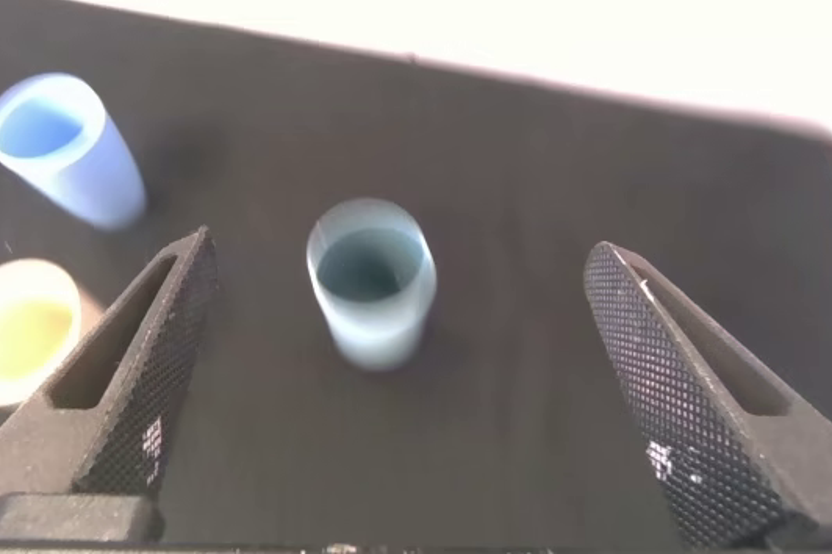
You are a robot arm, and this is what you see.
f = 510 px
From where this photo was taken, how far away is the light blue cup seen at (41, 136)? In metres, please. approx. 0.383 m
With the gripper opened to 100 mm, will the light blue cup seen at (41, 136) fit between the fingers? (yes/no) yes
